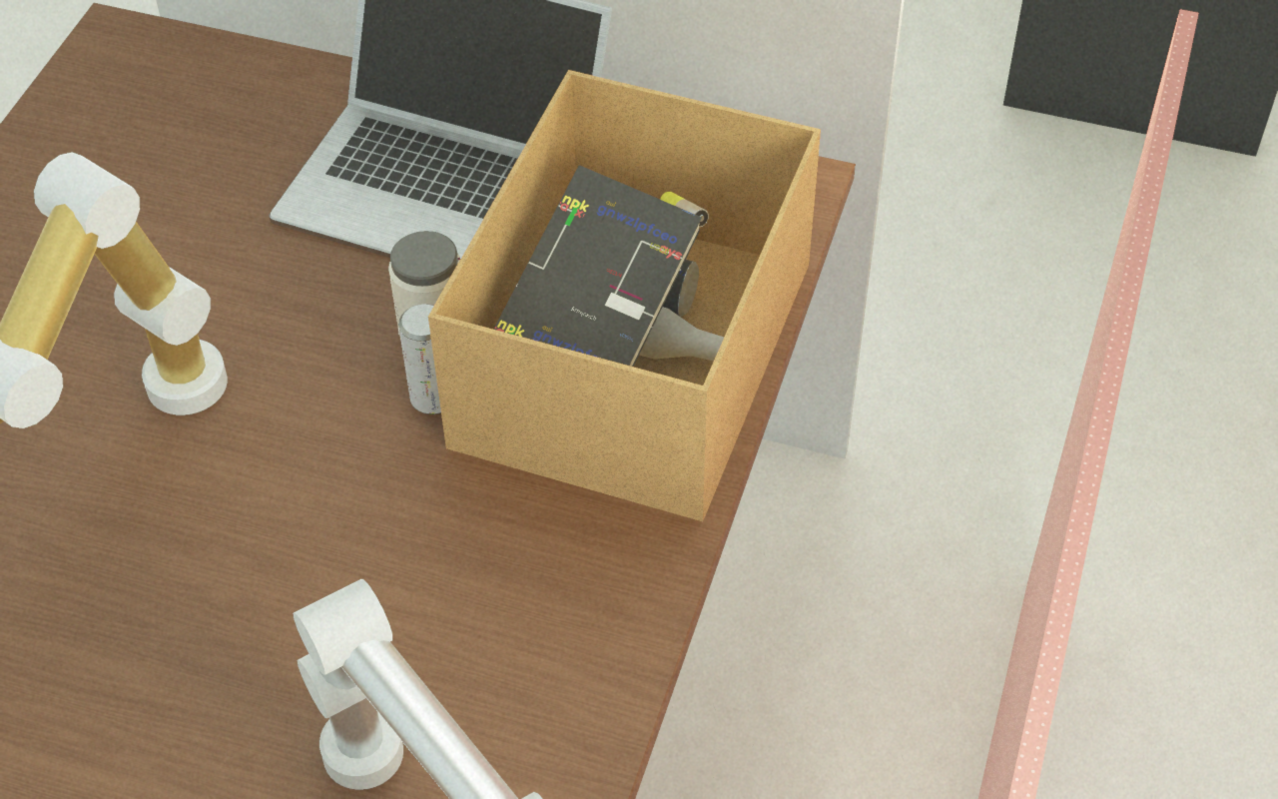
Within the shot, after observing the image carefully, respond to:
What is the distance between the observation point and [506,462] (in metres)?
2.112

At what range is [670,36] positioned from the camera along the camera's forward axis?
8.401 ft

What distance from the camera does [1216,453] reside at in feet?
10.259

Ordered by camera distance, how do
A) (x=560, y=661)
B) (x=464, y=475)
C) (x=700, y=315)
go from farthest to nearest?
1. (x=700, y=315)
2. (x=464, y=475)
3. (x=560, y=661)

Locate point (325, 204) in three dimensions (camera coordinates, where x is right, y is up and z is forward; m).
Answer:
(-0.384, 0.240, 2.359)

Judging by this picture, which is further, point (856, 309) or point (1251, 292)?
point (1251, 292)

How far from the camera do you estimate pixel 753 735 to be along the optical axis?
2806mm

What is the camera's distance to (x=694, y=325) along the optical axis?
2.241m

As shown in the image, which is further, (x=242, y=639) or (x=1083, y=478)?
(x=242, y=639)

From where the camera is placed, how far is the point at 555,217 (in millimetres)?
2107

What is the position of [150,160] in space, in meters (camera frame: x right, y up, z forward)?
(-0.617, 0.302, 2.427)

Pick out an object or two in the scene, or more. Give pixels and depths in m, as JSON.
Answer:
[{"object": "laptop", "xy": [437, 115], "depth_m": 2.438}]

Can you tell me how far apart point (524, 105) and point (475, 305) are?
410mm

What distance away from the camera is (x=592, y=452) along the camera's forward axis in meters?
2.042

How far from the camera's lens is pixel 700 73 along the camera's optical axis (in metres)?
2.593

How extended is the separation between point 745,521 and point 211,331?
1.080 metres

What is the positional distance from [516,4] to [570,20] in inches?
2.84

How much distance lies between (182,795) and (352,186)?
2.727ft
